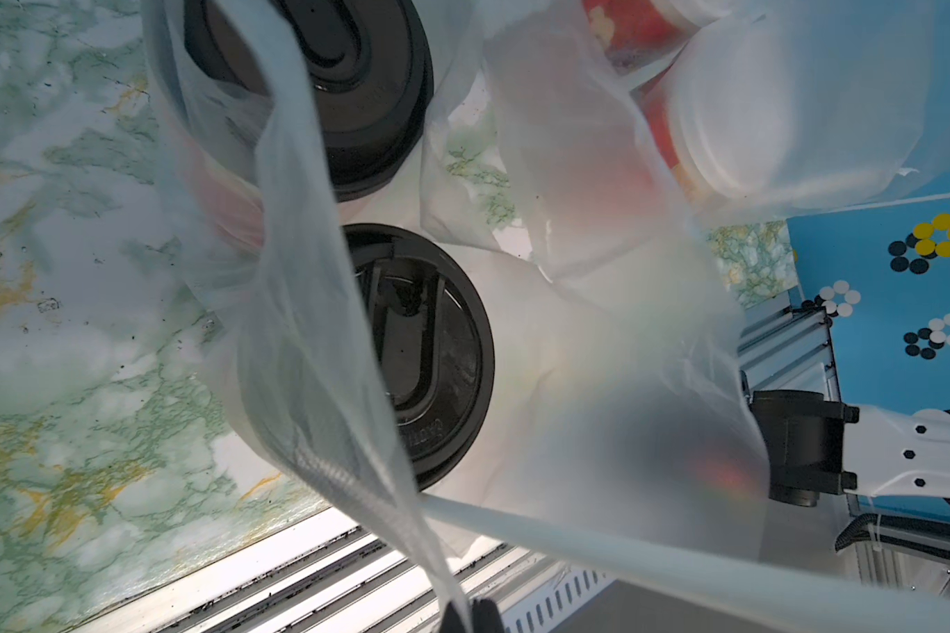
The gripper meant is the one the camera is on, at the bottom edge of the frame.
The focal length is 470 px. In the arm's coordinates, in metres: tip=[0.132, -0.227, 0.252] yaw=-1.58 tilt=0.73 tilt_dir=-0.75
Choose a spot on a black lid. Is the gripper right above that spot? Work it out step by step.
Black lid: pixel (436, 431)
Spot straight below the gripper: (265, 463)
Error right in the picture ≈ 0.028 m
Error up in the picture ≈ 0.031 m
Picture right, in the arm's axes = (cos(yaw), sin(yaw)) = (cos(-1.58), sin(-1.58)) = (-0.009, -1.000)
Picture up, in the arm's axes = (-sin(yaw), cos(yaw)) = (1.000, -0.009)
Move = error right * picture right + error up * picture up = 0.028 * (-0.009, -1.000) + 0.031 * (1.000, -0.009) = (0.031, -0.028) m
Goal = tip + move = (0.132, -0.227) + (0.031, -0.028) = (0.163, -0.255) m
Length of the move = sqrt(0.031^2 + (-0.028)^2) = 0.042 m
Lined up (within 0.02 m)? 0.042 >= 0.02, so no
